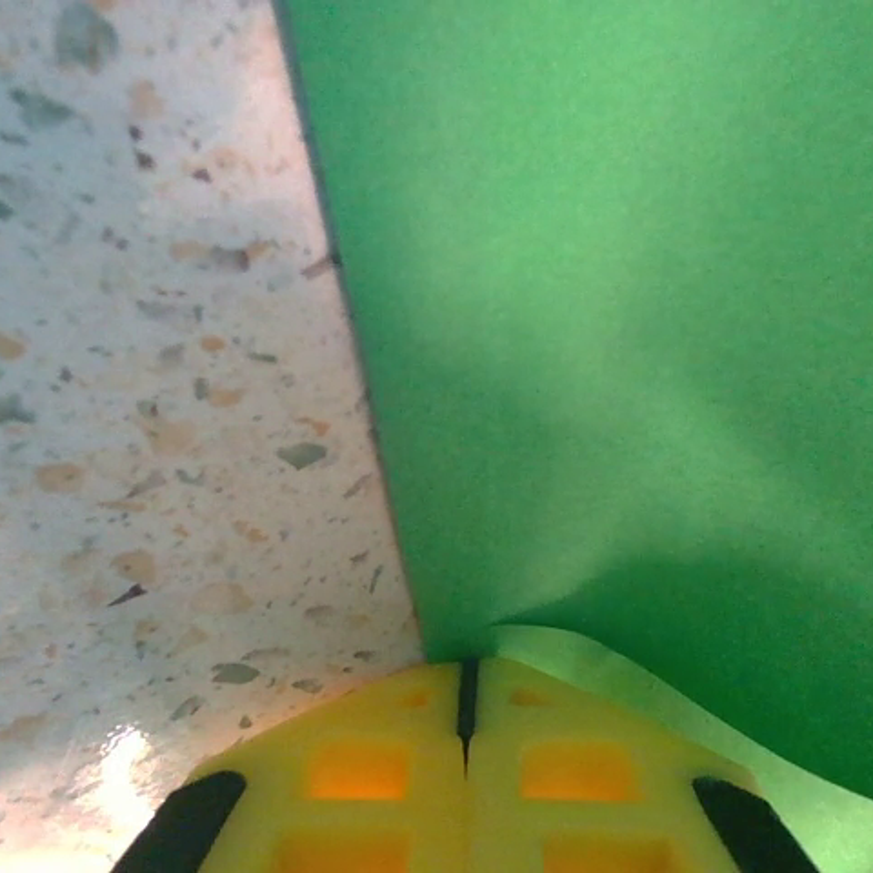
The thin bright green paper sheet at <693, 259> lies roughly 6.1 cm from the fingertips.
